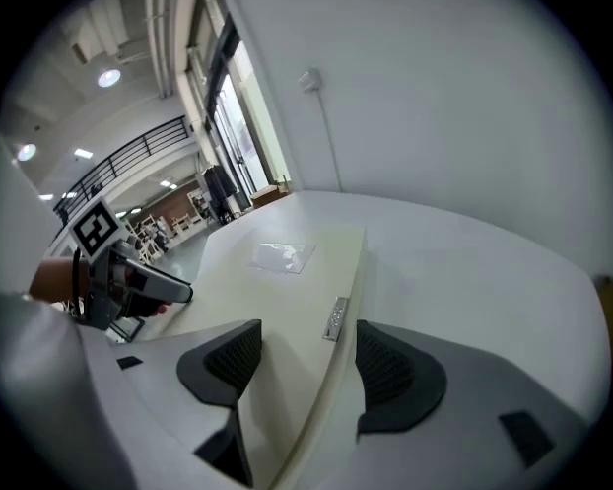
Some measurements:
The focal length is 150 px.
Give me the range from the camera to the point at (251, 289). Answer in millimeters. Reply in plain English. In camera coordinates, the point at (251, 289) has a depth of 135 mm.
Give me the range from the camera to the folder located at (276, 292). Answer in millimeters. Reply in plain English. In camera coordinates, the folder located at (276, 292) has a depth of 127 mm.
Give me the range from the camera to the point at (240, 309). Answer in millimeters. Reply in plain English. In camera coordinates, the point at (240, 309) has a depth of 122 mm.
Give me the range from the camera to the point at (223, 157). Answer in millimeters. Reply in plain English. In camera coordinates, the point at (223, 157) has a depth of 2719 mm.
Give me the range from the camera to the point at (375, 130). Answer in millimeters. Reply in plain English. In camera coordinates, the point at (375, 130) has a depth of 399 mm.
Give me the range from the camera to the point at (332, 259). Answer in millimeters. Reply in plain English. In camera coordinates, the point at (332, 259) has a depth of 138 mm.
